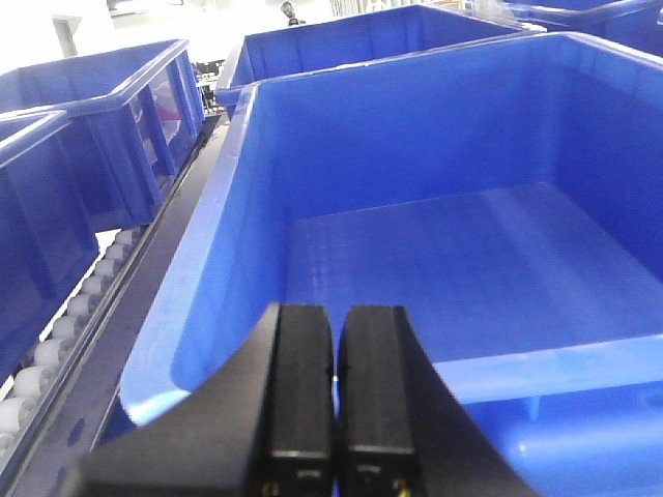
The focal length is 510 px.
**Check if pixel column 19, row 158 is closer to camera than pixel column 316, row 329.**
no

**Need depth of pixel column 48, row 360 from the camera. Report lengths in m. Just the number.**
0.454

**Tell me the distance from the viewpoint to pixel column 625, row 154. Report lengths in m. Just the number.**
0.423

